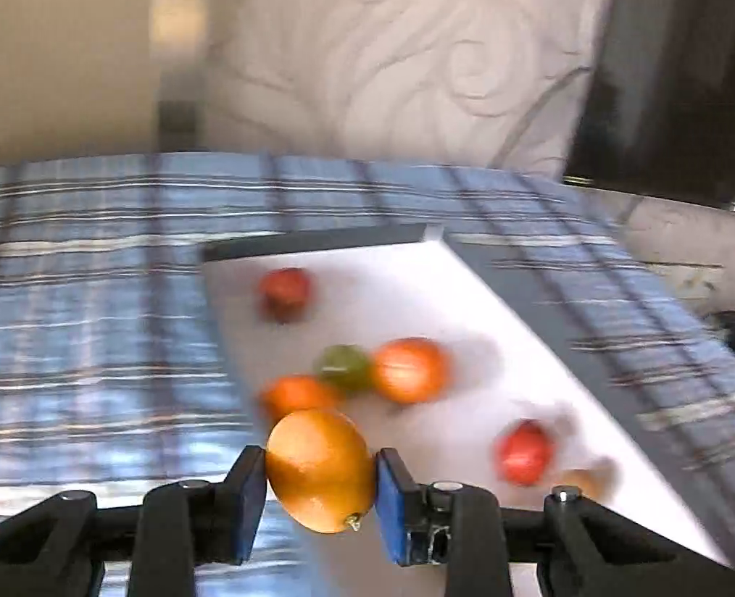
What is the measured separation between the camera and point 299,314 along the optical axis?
320 mm

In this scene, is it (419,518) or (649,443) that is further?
(649,443)

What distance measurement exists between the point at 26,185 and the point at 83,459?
0.289m

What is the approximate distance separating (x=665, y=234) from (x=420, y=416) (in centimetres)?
85.7

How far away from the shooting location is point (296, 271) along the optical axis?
322 mm

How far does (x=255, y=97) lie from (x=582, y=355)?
0.456m

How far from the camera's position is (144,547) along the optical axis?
72 millimetres

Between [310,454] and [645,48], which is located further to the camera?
[645,48]

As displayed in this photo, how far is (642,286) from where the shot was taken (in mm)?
458

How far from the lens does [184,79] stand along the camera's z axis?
0.499 m

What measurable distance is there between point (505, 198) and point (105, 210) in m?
0.379

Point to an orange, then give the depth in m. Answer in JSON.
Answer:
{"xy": [320, 469], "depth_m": 0.129}

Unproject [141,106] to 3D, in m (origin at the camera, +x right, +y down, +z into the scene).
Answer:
(-0.231, -0.205, 0.507)

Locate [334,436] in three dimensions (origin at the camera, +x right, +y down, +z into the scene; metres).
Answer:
(-0.008, 0.035, 0.134)

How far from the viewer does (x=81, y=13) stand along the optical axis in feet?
1.407

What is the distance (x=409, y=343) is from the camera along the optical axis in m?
0.278

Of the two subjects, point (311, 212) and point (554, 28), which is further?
point (554, 28)

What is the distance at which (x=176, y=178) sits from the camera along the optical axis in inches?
17.19
